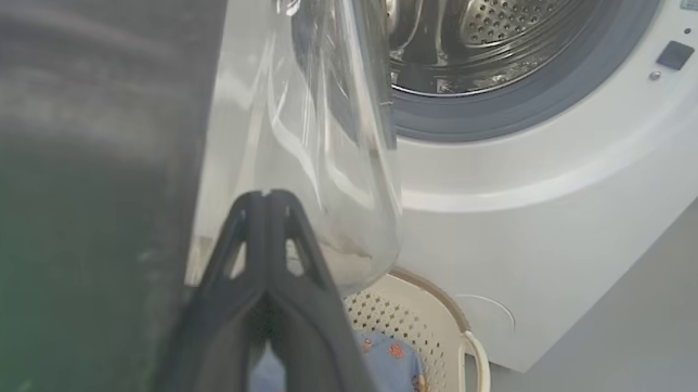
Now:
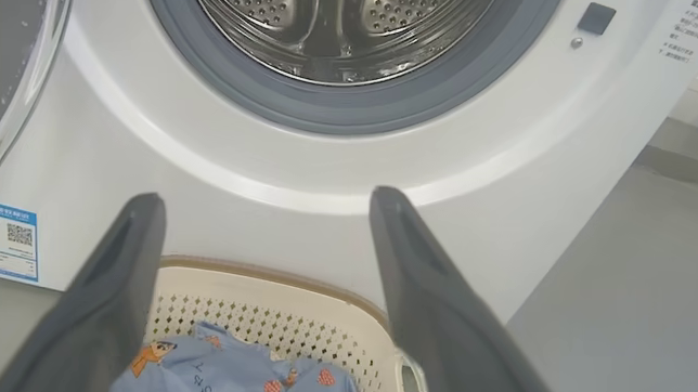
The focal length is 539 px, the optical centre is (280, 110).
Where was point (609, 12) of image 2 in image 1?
[688, 50]
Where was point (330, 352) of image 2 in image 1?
[401, 331]
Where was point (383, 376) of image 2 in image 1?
[447, 357]
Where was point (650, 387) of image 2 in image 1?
out of view
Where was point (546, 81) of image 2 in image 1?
[623, 108]
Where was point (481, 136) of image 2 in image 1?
[558, 153]
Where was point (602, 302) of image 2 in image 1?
[682, 326]
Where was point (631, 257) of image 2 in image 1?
out of view
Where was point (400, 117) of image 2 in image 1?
[482, 129]
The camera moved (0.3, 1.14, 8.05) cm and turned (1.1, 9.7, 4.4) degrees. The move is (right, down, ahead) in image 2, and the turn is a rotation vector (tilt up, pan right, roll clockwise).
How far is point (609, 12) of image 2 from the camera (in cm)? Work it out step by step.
Match in image 1: (688, 50)
Lens distortion: too large to triangulate
Depth by eye ≈ 39.7 cm
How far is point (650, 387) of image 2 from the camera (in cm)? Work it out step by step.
Match in image 1: out of view, so can't triangulate
Depth by eye ≈ 70.2 cm
